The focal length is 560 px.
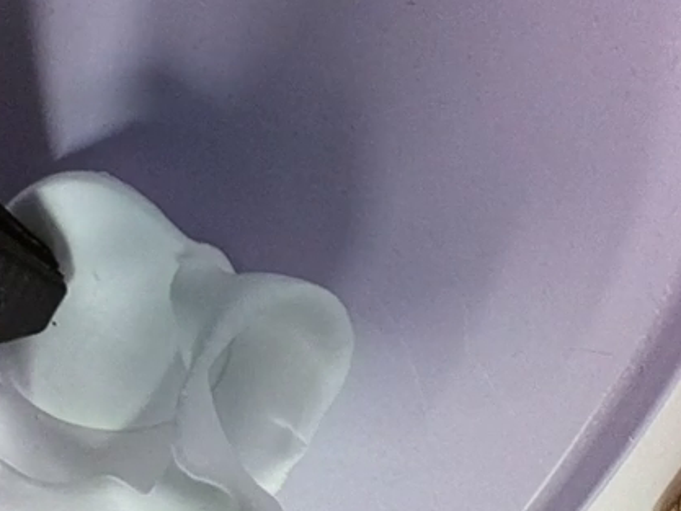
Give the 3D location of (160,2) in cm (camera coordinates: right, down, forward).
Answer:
(-3.5, -5.2, 10.2)

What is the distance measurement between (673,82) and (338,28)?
0.247ft

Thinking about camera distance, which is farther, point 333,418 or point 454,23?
point 333,418

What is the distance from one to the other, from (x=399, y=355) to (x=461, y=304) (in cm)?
1.9

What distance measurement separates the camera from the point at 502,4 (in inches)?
4.06

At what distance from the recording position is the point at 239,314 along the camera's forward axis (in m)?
0.115

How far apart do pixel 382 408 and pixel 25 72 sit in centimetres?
11.5

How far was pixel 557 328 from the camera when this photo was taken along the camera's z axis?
12.7 centimetres

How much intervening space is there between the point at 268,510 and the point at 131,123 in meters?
0.081

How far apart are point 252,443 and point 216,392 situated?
1.3cm

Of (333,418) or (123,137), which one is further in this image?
(333,418)

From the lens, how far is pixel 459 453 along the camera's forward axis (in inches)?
5.46

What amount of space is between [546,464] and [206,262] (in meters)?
0.105

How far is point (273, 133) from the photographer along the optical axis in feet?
0.366

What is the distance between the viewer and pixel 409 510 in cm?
14.5

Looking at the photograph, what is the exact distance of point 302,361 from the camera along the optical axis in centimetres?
11.9

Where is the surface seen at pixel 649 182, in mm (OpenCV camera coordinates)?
(71, -17, 115)

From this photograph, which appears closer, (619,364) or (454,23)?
(454,23)

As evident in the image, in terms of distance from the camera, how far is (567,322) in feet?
0.415

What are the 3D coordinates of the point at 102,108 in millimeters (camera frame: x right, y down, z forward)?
(-50, -31, 109)

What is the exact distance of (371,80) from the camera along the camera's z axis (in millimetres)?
108
